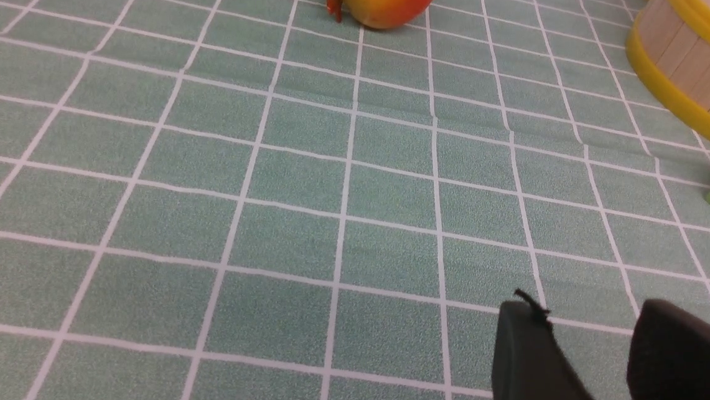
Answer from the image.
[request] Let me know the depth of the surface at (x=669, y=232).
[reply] 315 millimeters.
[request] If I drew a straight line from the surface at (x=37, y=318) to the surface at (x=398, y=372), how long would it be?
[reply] 138 millimeters.
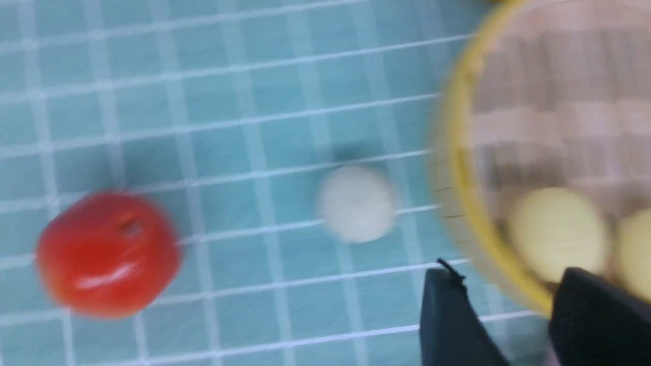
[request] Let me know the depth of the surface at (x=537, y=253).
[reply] 256 millimeters.
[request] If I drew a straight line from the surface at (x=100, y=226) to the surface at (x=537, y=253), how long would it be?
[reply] 243 millimeters.
